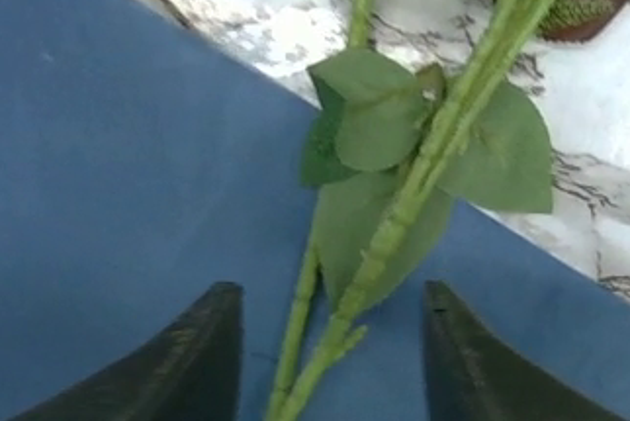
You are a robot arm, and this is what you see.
1. Hey, is the hand aimed at the blue wrapping paper sheet located at column 92, row 165 to within about 47 millimetres? Yes or no?
No
2. What is the depth gap between the gripper fingertips and the blue wrapping paper sheet located at column 92, row 165, along the approach direction only? Give it in mm.
64
